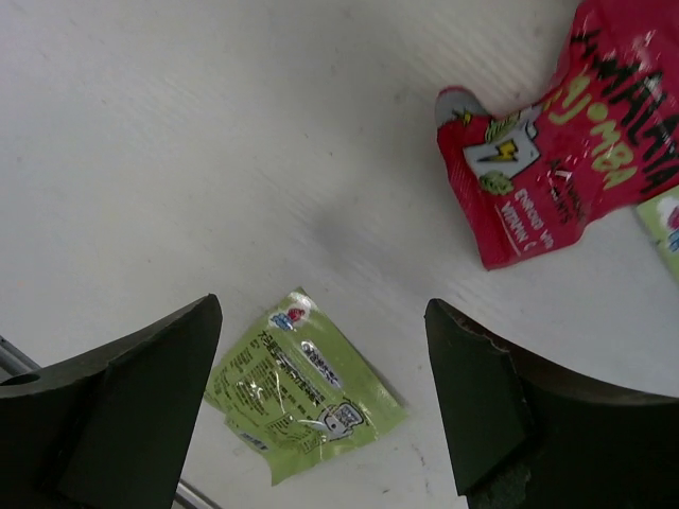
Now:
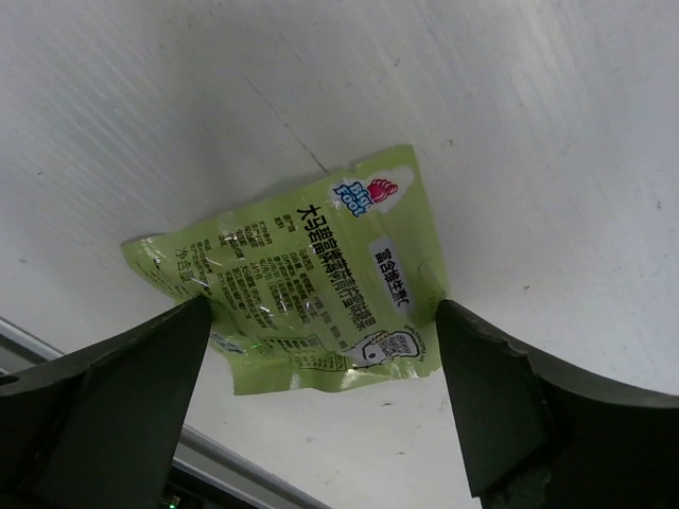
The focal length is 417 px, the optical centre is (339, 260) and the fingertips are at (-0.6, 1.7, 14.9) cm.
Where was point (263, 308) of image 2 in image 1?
[257, 399]
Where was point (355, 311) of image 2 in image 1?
[309, 392]
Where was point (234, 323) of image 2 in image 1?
[248, 418]
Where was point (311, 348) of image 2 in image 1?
[295, 427]
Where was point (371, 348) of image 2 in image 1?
[331, 419]
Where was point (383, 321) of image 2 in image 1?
[329, 397]
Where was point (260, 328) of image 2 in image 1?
[260, 416]
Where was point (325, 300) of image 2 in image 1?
[287, 387]
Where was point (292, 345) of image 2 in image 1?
[281, 425]
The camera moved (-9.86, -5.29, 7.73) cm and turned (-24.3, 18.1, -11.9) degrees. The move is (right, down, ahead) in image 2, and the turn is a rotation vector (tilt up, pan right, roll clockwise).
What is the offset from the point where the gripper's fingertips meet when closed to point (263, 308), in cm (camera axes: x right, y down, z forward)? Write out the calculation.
Same point in image 1: (257, 399)
Lens distortion: small
Without the rotation = (257, 399) rotated by (24.3, -18.1, 11.9) degrees = (100, 186)
Parallax in x = 100 − 263 = -163 px
Pixels from centre = 100 − 339 = -239 px
Depth = (focal length × move right − pixels from centre × move ahead) / parallax = (417 × (-9.86) − (-239) × 7.73) / (-163) = (-4111.62 − (-1847.47)) / (-163) = -2264.15 / (-163) = 13.9 cm
Right of the camera = (x − centre x) × depth / focal length = (263 − 339) × 13.9 / 417 = -2.5 cm
Down from the camera = (y − centre y) × depth / focal length = (308 − 260) × 13.9 / 417 = 1.6 cm
Offset = (right, down, depth) − fingertips = (-2.5, 1.6, 13.9) − (-0.6, 1.7, 14.9) = (-1.9, -0.1, -1.0) cm
Between the fingers? yes
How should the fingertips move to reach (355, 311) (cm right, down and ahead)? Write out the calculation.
Same point in image 1: (309, 392)
Lens distortion: small
Without the rotation = (309, 392) rotated by (24.3, -18.1, 11.9) degrees = (162, 190)
Parallax in x = 162 − 355 = -193 px
Pixels from centre = 162 − 339 = -177 px
Depth = (focal length × move right − pixels from centre × move ahead) / parallax = (417 × (-9.86) − (-177) × 7.73) / (-193) = (-4111.62 − (-1368.21)) / (-193) = -2743.41 / (-193) = 14.2 cm
Right of the camera = (x − centre x) × depth / focal length = (355 − 339) × 14.2 / 417 = 0.5 cm
Down from the camera = (y − centre y) × depth / focal length = (311 − 260) × 14.2 / 417 = 1.7 cm
Offset = (right, down, depth) − fingertips = (0.5, 1.7, 14.2) − (-0.6, 1.7, 14.9) = (1.1, 0.0, -0.7) cm
Between the fingers? yes
